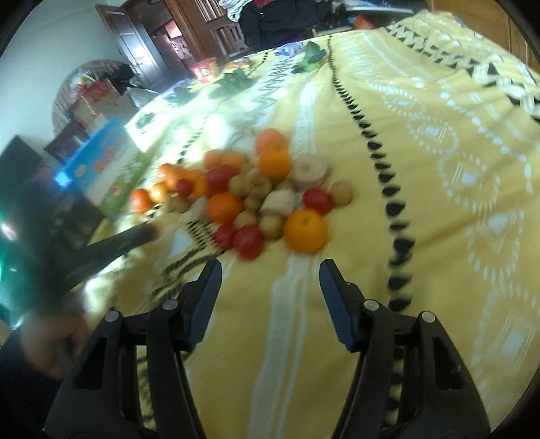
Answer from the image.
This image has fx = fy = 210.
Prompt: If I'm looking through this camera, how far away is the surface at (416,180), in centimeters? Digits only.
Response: 15.4

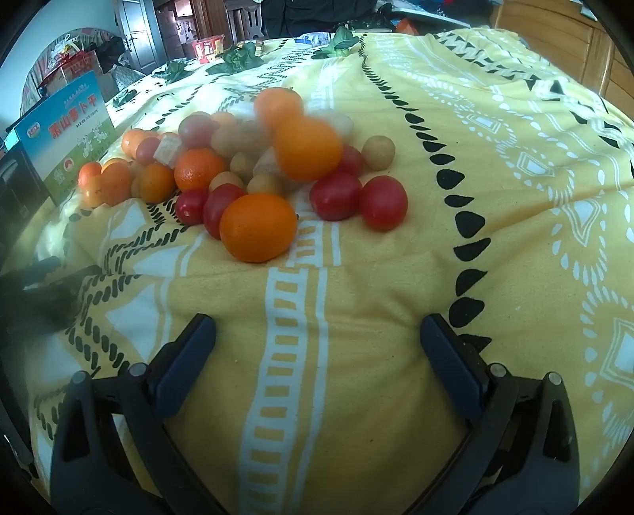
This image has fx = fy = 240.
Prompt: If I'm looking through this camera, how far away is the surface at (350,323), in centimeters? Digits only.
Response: 9.5

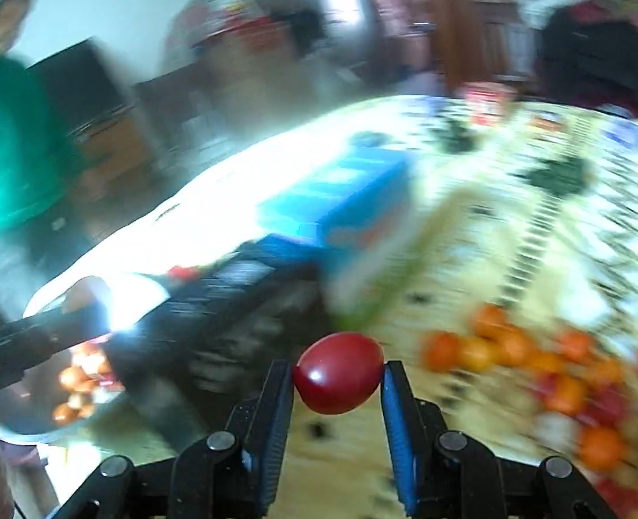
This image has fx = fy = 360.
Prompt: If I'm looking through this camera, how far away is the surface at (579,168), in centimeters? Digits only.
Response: 47.4

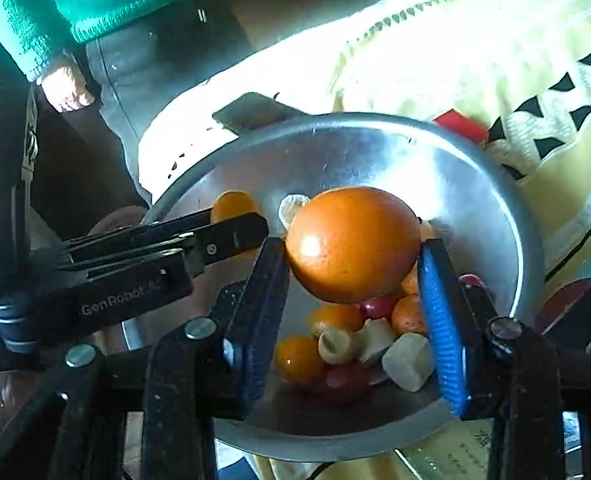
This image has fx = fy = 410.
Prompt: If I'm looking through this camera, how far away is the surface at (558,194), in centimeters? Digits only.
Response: 31.3

